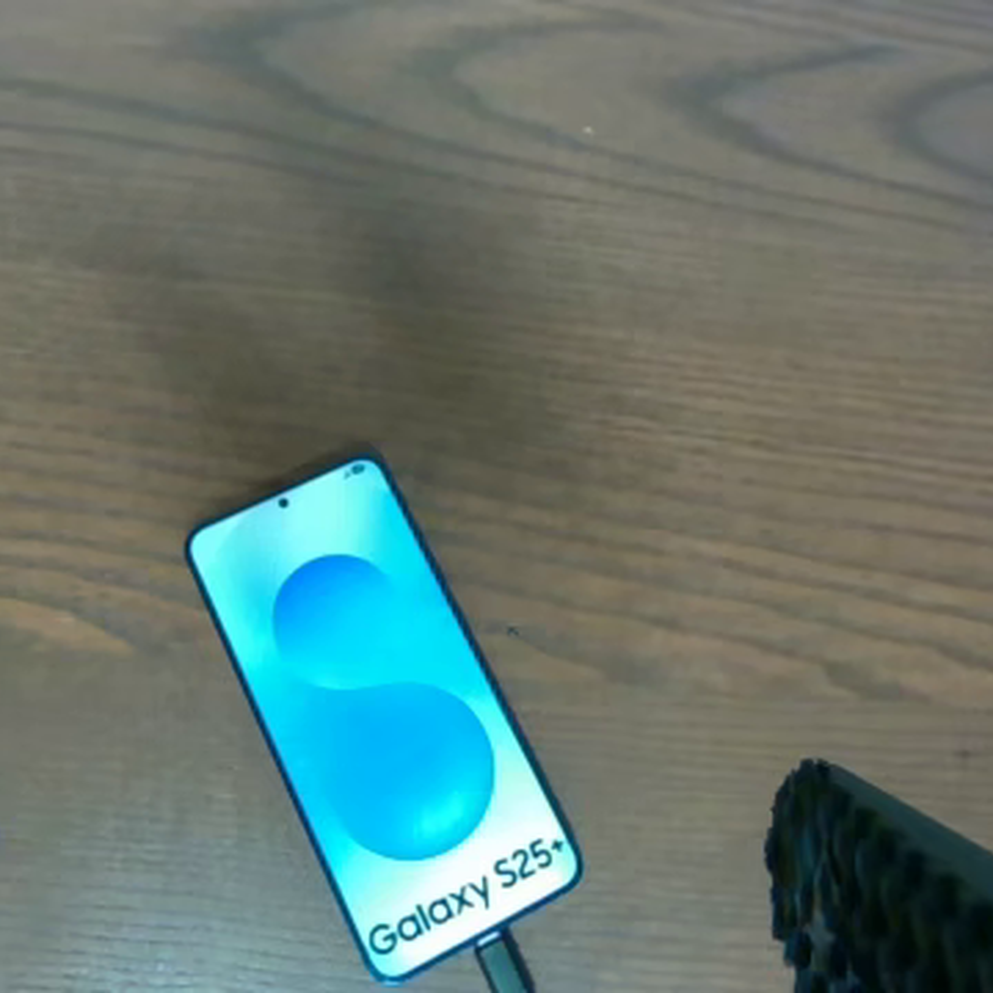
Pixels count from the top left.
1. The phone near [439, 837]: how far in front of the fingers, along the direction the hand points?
approx. 5.3in
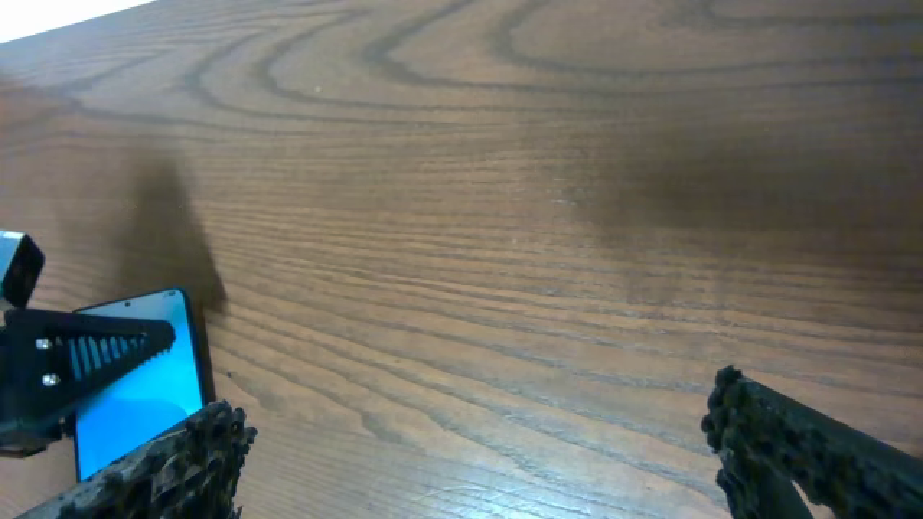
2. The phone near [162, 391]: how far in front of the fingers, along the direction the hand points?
approx. 6.8in
